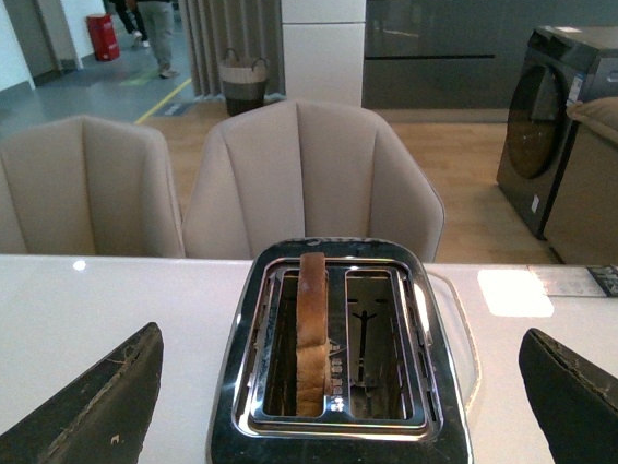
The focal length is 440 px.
Find the distance between point (440, 414) and the silver toaster near (337, 408).
A) 59 millimeters
B) 130 millimeters
C) 285 millimeters
A) 59 millimeters
Which one is closer to the lens, the silver toaster near (337, 408) or point (151, 399), in this image?
A) the silver toaster near (337, 408)
B) point (151, 399)
B) point (151, 399)
Camera distance of the bread near (312, 332)?
A) 146 millimeters
B) 279 millimeters
C) 534 millimeters
D) 1023 millimeters
B) 279 millimeters
Work out which of point (315, 383) and point (210, 257) is closer to the camera.
A) point (210, 257)
B) point (315, 383)
B) point (315, 383)
how far away is point (346, 450) from the camera in this shot
A) 351 millimeters
B) 539 millimeters
C) 229 millimeters
D) 149 millimeters
C) 229 millimeters
I want to know how far point (12, 189) is from the camera.
A) 404 millimeters
B) 1773 millimeters
C) 846 millimeters
C) 846 millimeters
Compute the depth of point (95, 226) in camera coordinates.
A) 1272 millimeters
B) 874 millimeters
C) 1852 millimeters
D) 600 millimeters
B) 874 millimeters
